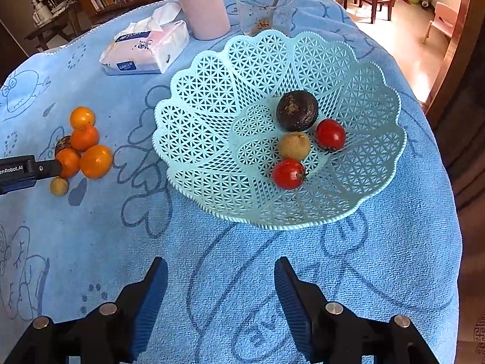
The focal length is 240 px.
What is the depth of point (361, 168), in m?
0.169
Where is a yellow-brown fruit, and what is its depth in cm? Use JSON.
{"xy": [294, 146], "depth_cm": 18.8}
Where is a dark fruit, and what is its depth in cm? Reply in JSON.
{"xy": [296, 110], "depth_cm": 19.8}
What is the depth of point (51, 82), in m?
0.412
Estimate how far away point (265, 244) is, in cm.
19.2
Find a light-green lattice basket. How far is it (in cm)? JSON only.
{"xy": [218, 110], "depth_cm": 24.2}
